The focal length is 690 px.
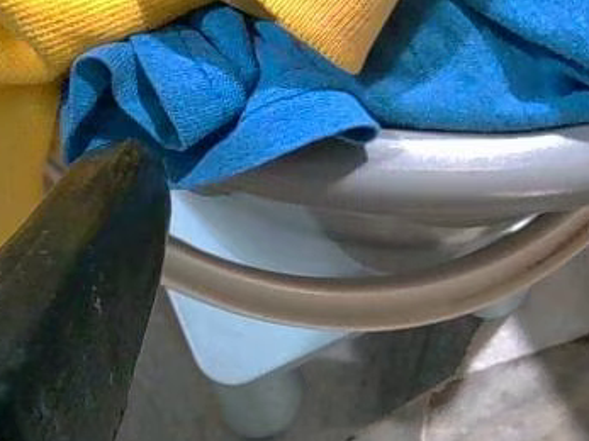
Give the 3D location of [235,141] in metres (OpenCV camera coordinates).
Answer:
(-0.010, -0.014, 0.121)

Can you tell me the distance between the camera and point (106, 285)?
0.078 m

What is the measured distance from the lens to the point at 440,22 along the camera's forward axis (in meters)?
0.125

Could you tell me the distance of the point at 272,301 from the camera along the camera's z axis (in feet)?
0.668

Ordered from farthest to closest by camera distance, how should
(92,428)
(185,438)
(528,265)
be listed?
(185,438) > (528,265) > (92,428)

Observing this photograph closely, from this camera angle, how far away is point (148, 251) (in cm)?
9.5

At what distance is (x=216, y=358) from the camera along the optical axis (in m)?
0.443

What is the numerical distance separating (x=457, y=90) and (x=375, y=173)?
22 mm

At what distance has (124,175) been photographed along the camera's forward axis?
0.093 m

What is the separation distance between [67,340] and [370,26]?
0.248 feet

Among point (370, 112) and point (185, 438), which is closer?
point (370, 112)

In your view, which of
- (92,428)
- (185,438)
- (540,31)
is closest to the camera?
(92,428)

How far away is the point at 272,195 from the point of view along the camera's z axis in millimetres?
133

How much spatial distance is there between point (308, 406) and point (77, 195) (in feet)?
2.117

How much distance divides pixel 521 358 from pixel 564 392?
5.4 centimetres

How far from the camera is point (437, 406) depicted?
697 mm

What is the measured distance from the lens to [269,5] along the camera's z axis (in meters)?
0.111

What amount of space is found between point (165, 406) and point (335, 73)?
62.8 cm

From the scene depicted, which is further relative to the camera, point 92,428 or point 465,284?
point 465,284

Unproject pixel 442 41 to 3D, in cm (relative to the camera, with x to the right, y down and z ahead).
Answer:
(2.8, -3.4, 12.6)

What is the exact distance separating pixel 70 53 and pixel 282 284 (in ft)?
0.324

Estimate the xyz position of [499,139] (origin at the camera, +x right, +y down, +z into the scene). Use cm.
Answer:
(4.0, -1.6, 12.8)

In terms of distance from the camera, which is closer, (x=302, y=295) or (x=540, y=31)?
(x=540, y=31)
